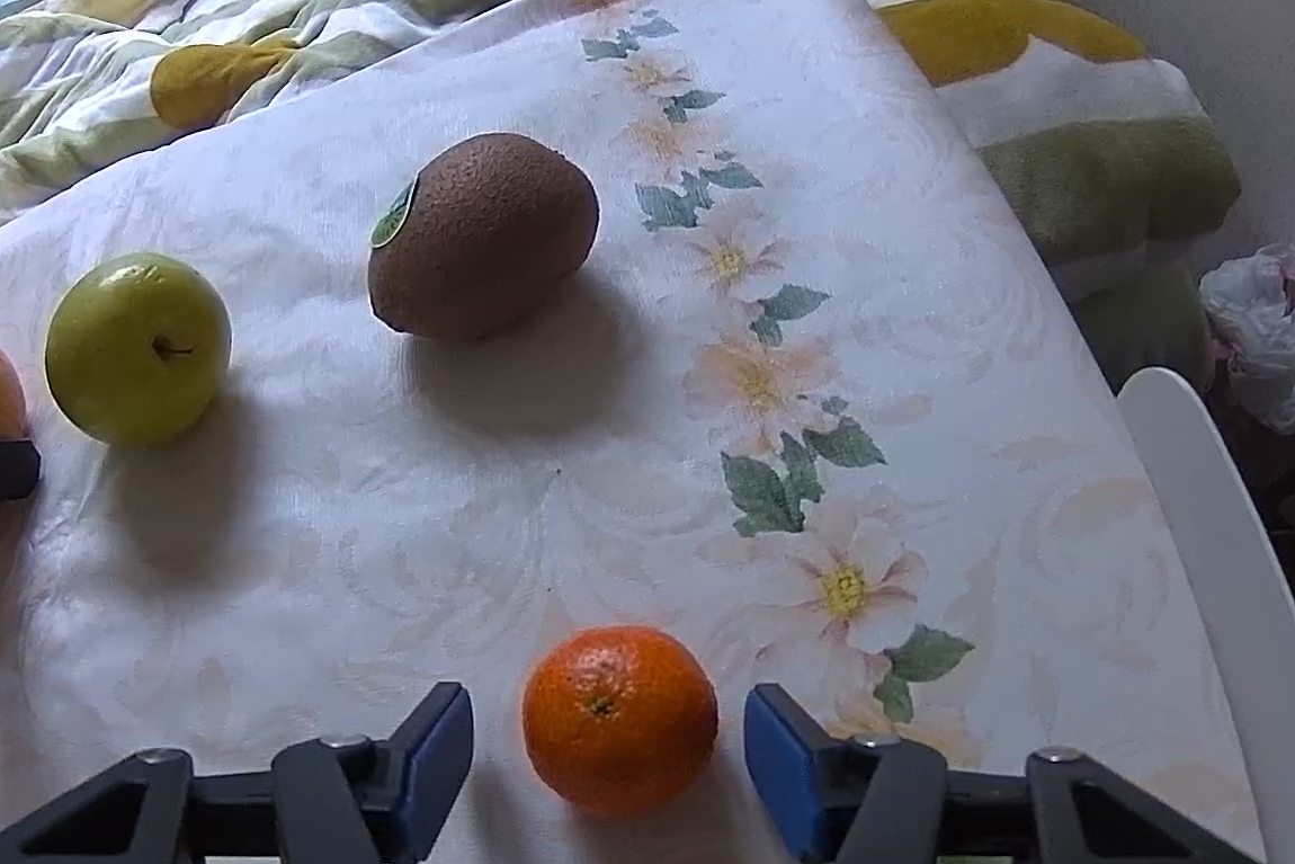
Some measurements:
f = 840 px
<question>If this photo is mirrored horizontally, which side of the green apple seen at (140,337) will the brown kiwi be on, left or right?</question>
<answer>left</answer>
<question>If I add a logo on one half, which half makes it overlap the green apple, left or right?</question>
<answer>left</answer>
